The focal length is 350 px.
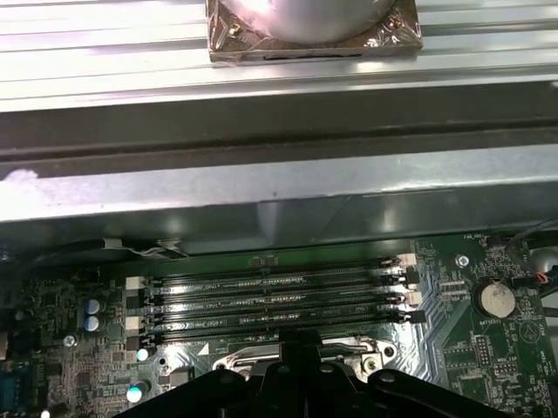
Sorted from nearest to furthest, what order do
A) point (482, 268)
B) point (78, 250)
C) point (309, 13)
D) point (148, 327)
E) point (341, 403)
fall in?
point (341, 403) → point (78, 250) → point (148, 327) → point (482, 268) → point (309, 13)

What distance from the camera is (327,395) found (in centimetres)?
9.7

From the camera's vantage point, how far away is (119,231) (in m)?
0.14

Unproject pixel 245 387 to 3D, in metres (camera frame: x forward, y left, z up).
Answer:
(0.106, 0.010, -0.054)

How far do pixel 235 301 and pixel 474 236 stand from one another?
0.15 metres

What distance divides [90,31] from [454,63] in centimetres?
28.3

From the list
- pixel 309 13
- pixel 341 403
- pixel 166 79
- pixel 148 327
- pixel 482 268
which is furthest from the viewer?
pixel 166 79

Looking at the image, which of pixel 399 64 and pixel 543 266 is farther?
pixel 399 64

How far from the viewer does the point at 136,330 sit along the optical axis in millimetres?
178

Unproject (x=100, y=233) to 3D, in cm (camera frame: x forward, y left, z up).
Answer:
(14.1, 7.3, -0.8)

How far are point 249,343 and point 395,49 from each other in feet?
0.76

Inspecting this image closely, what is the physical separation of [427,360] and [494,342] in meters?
0.04

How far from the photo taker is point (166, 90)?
254mm

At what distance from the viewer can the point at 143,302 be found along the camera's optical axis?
184 mm

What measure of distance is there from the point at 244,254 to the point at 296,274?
0.03m

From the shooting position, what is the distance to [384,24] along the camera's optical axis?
0.845 ft

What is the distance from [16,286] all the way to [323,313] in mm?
175

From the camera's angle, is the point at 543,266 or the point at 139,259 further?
the point at 543,266

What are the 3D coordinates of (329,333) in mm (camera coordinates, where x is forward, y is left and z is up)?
(196, -29, -68)

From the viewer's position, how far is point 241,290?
20.0 cm

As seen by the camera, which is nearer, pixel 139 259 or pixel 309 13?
pixel 139 259

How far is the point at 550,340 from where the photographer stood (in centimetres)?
20.0

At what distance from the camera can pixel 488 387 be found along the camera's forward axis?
0.636 ft
